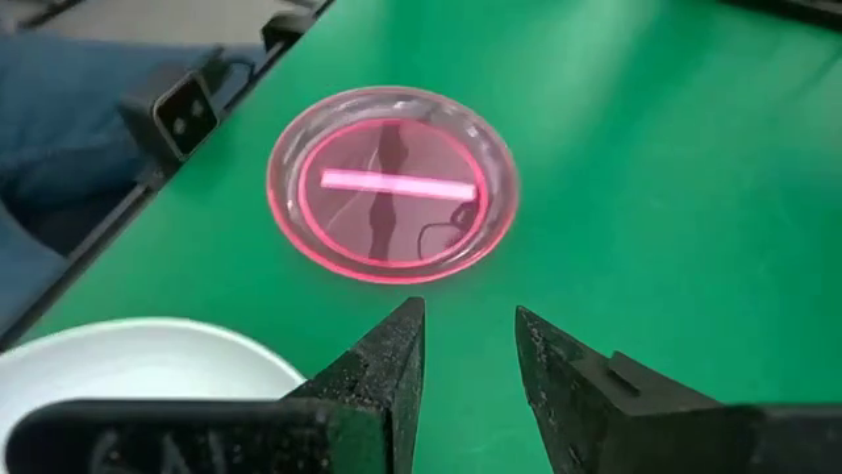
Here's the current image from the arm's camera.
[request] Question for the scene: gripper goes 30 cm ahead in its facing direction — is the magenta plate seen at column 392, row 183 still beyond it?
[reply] No.
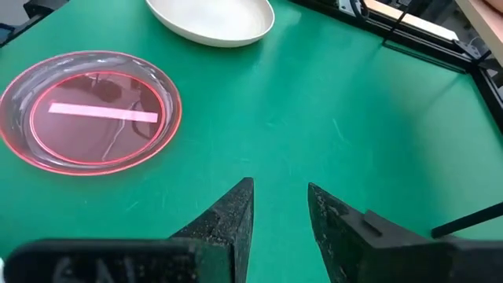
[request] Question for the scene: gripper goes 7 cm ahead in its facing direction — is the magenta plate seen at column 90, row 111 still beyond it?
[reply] Yes.
